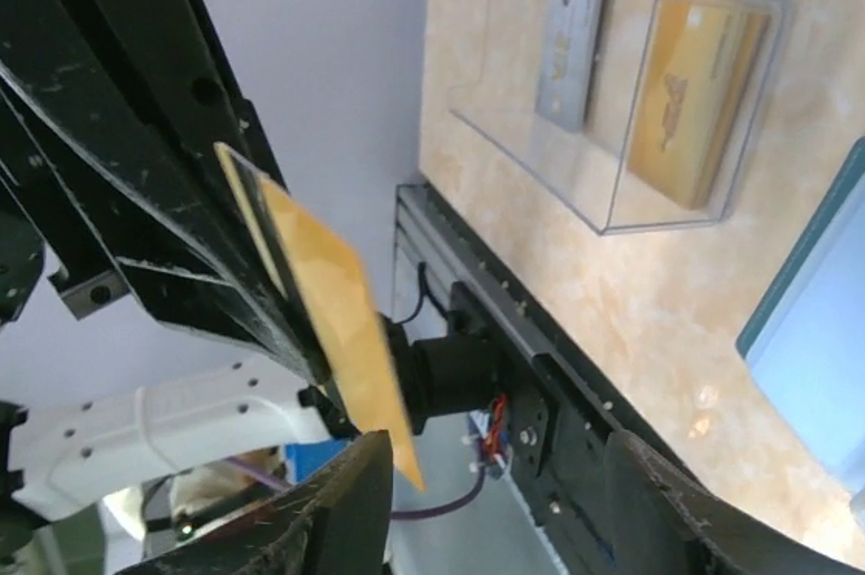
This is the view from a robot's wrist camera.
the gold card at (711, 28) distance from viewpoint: 11.3 inches
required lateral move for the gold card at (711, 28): right
